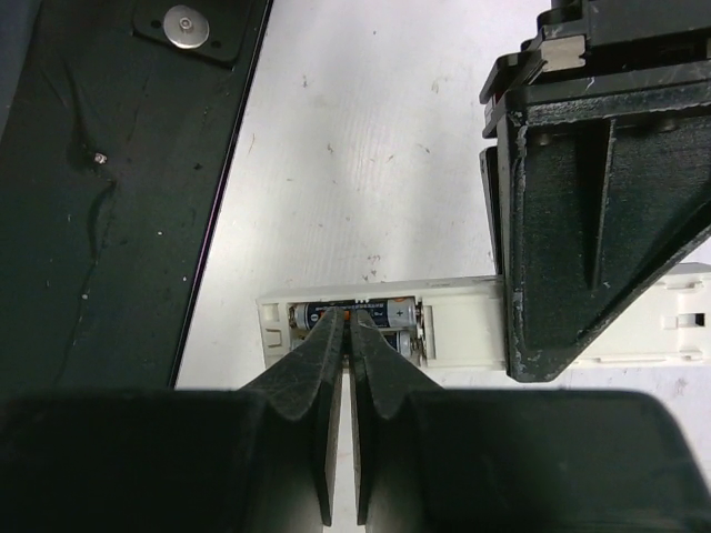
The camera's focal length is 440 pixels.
**Question:** Depth of the white remote control at (461, 333) from the viewer?
**Answer:** 14.2 cm

**Question:** In terms of depth, which comes first from the camera: the batteries at (389, 313) or pixel (103, 355)?
**Answer:** the batteries at (389, 313)

**Question:** How far off is pixel (343, 439) from whoever took this picture?
**Answer:** 31.9 cm

**Question:** Tell me the distance from the viewpoint to pixel (511, 315).
**Answer:** 13.2 cm

**Question:** Distance between the white remote control at (461, 333) and the batteries at (389, 313) please
**Answer:** 2.4 cm

**Question:** depth of pixel (248, 213)
**Answer:** 30.8 cm

**Question:** Which object lies further away from the lens, pixel (162, 398) or pixel (682, 305)?
**Answer:** pixel (682, 305)

**Question:** how far is it pixel (682, 305) to pixel (682, 163)
**Answer:** 4.2 cm

